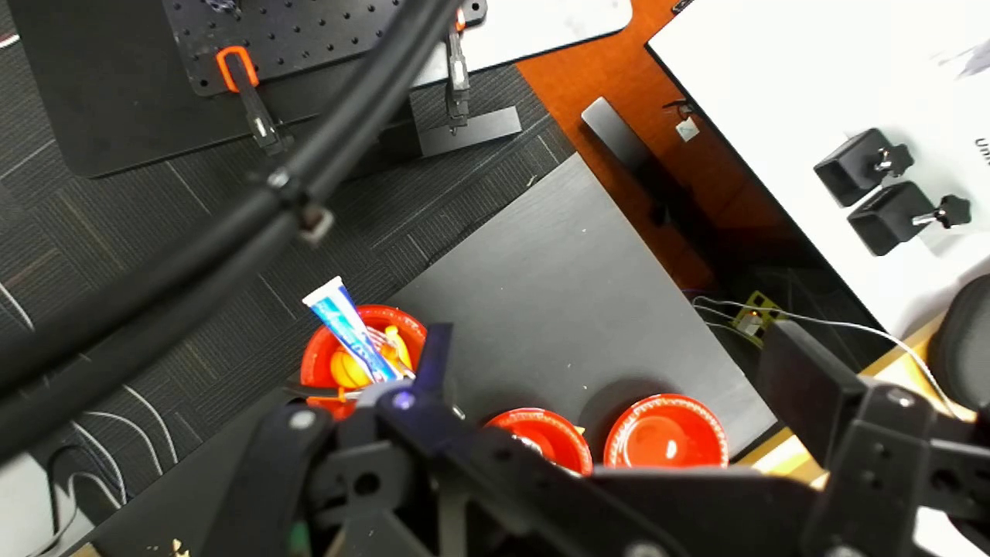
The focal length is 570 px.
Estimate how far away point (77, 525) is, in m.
1.370
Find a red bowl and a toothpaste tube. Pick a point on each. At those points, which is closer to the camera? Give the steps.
Red bowl: pixel (668, 434), depth: about 82.7 cm
Toothpaste tube: pixel (331, 304), depth: about 68.6 cm
Compare the depths: 68.6 < 82.7
Answer: toothpaste tube
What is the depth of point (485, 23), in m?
0.804
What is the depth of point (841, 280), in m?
0.972
